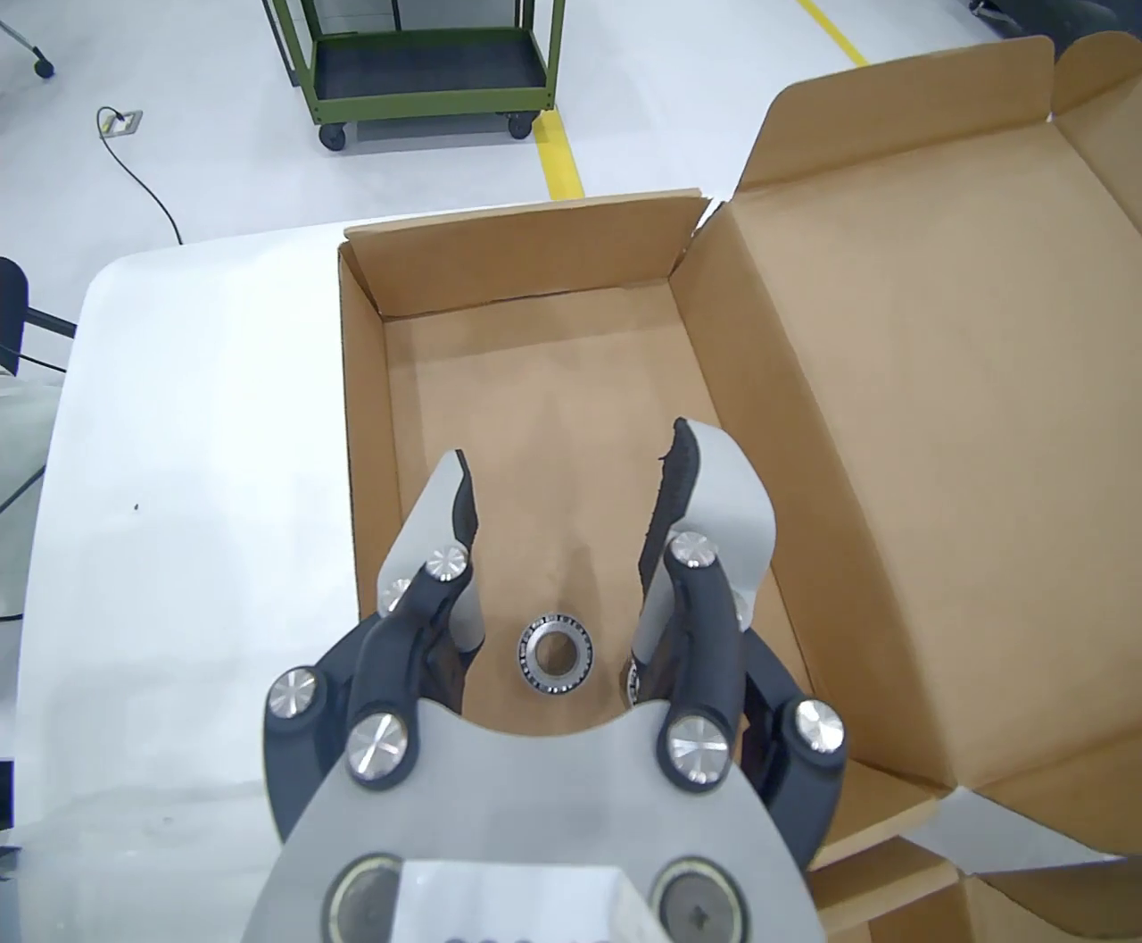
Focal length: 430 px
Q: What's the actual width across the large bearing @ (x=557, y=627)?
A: About 3.6 centimeters
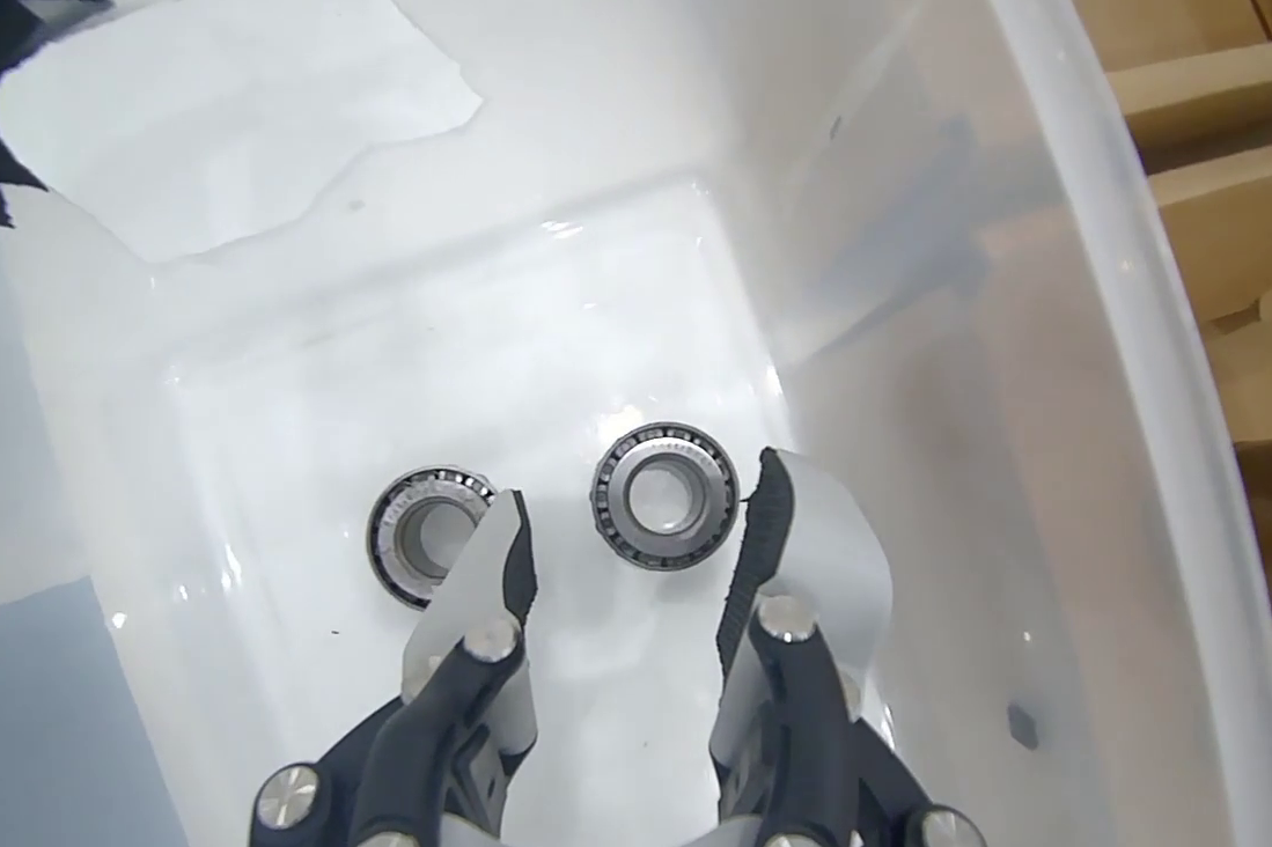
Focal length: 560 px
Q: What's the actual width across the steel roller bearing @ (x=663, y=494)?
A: About 3.8 centimeters
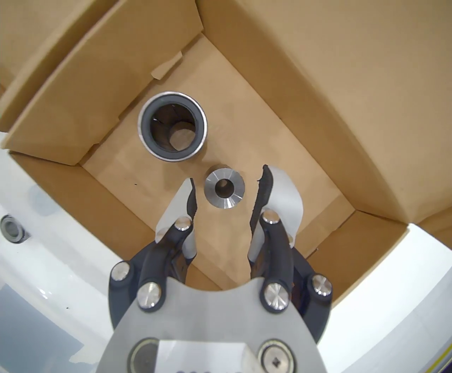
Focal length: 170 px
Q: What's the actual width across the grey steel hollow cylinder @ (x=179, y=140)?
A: About 5.0 centimeters
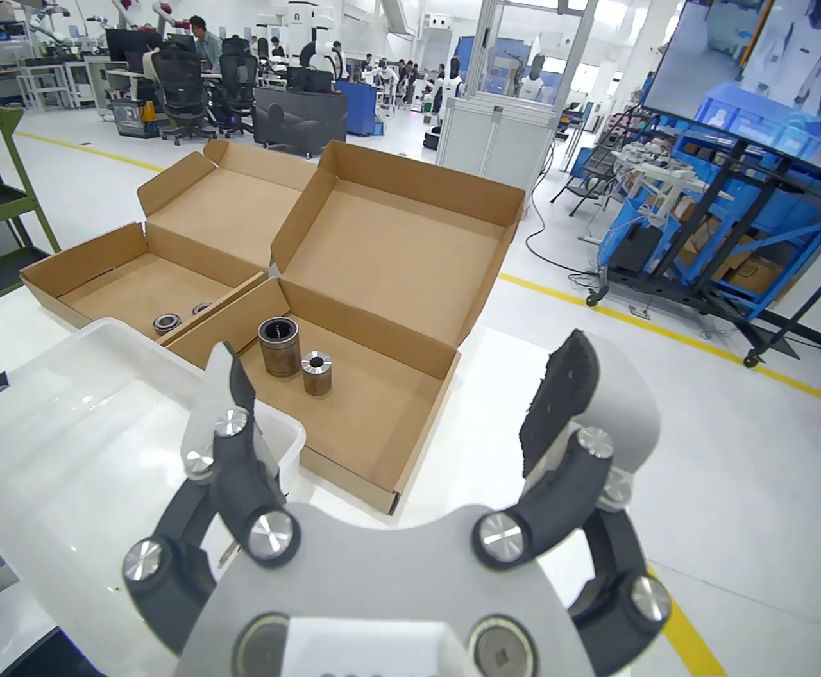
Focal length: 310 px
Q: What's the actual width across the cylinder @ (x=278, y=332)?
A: About 4.6 centimeters
